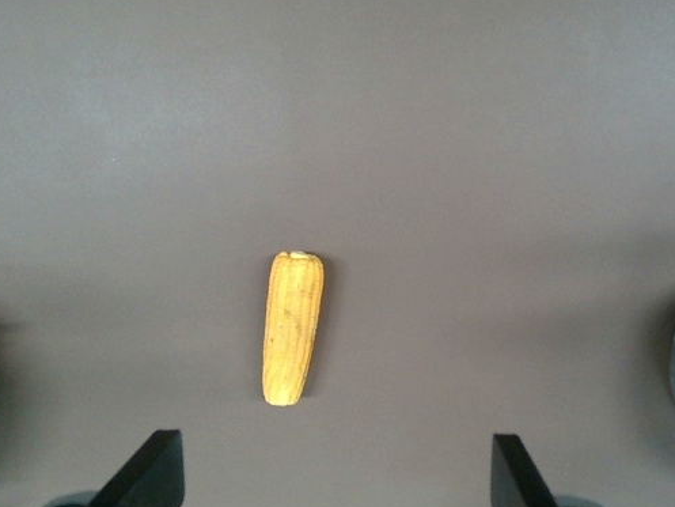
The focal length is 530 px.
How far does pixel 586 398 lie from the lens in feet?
1.748

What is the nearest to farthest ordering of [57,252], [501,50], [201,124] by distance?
1. [501,50]
2. [201,124]
3. [57,252]

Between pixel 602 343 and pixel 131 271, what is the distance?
1.609 ft

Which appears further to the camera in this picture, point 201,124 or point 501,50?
point 201,124

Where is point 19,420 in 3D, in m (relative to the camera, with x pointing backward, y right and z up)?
(-0.600, -0.348, -0.184)

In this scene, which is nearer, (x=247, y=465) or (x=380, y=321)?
(x=380, y=321)

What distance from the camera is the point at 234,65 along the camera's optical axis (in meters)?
0.506

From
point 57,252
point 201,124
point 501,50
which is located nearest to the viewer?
point 501,50

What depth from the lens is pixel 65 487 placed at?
0.610 metres

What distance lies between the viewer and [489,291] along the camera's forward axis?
0.522 metres

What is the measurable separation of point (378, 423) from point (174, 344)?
231 millimetres

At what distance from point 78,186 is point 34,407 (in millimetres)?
250

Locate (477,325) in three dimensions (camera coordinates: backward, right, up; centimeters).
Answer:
(-53.0, 14.3, -7.4)

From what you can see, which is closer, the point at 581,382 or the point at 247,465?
the point at 581,382

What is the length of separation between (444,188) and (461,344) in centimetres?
16.2

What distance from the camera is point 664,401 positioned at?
20.66 inches

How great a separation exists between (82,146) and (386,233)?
31.2 centimetres

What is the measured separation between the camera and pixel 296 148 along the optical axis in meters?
0.515

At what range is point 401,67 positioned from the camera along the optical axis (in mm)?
491

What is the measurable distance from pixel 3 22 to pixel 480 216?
1.616ft

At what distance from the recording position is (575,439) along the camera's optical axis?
1.779 ft

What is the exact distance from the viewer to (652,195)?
1.602 ft

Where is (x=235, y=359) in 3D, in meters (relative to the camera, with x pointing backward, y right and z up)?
(-0.562, -0.106, -0.112)
